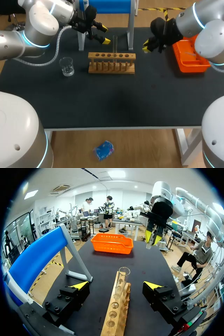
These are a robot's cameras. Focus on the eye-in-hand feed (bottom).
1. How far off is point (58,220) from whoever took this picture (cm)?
341.9
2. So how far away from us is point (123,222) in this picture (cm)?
151.3
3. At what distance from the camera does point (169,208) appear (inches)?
5.5
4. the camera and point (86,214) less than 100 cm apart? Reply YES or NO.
NO
